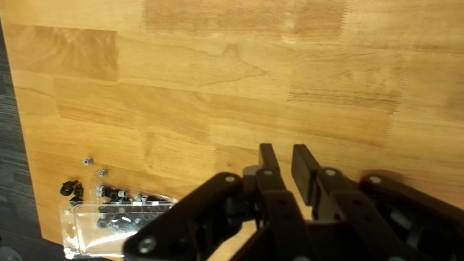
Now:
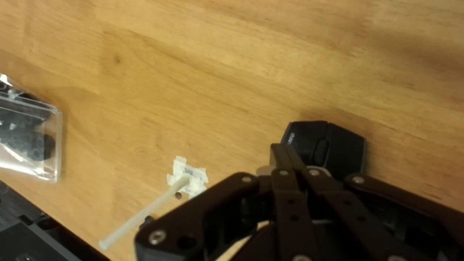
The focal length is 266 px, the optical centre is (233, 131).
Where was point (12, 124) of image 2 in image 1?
[137, 218]
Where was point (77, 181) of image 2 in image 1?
hidden
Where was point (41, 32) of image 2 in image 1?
[160, 153]
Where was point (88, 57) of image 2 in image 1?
[204, 165]
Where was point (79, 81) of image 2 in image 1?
[197, 180]
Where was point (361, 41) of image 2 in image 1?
[387, 140]
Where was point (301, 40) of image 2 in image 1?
[354, 142]
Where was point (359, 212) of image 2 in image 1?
on the gripper
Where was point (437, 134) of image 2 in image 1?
[436, 178]
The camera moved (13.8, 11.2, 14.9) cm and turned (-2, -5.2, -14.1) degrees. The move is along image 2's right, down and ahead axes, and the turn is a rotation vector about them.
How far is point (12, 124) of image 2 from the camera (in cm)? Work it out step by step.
Same point in image 1: (137, 218)
Lens distortion: small
Corrected for the turn = (137, 218) rotated by (2, 5.2, 14.1) degrees = (148, 183)
Disparity in x = 148 - 12 = 136 px
Pixels from centre = 148 - 233 = -85 px
Depth = (focal length · move right - pixels from centre · move ahead) / disparity = (266 · 13.8 - (-85) · 14.9) / 136 = (3670.8 - (-1266.5)) / 136 = 4937.3 / 136 = 36.3 cm
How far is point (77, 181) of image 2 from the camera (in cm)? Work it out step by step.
Same point in image 1: hidden, so can't triangulate
Depth by eye ≈ 35.0 cm
